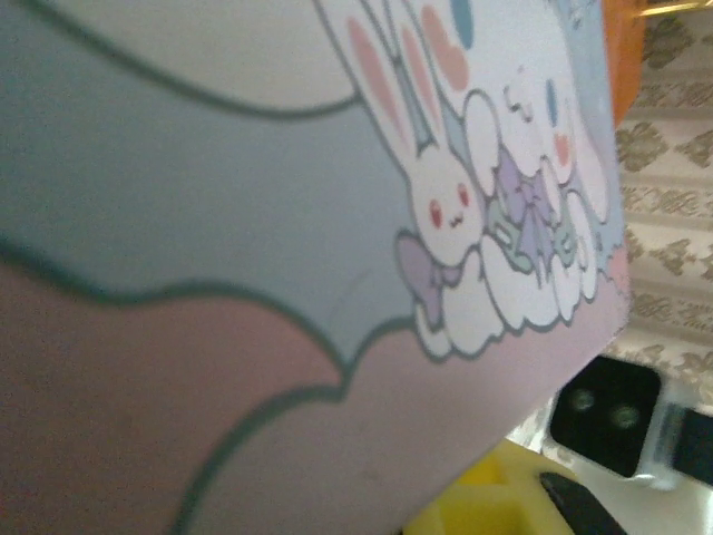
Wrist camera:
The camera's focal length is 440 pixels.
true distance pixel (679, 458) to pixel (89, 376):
17.6 cm
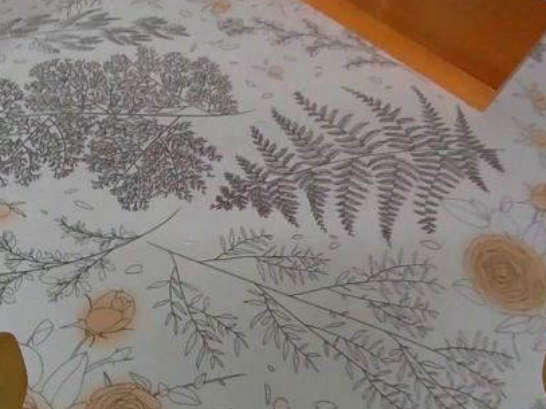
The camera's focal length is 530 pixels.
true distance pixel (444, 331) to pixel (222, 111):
15.0 cm
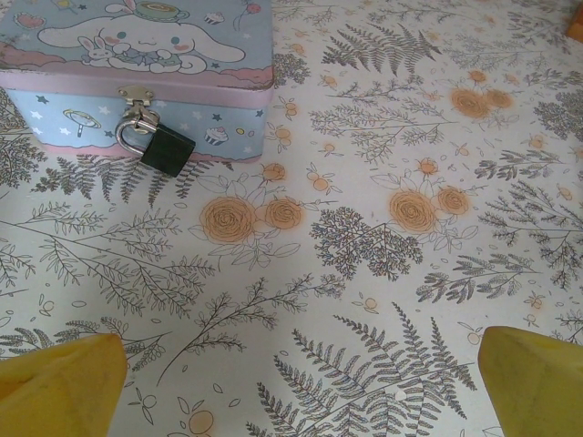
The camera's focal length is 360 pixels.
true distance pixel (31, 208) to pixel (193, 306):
13.4 cm
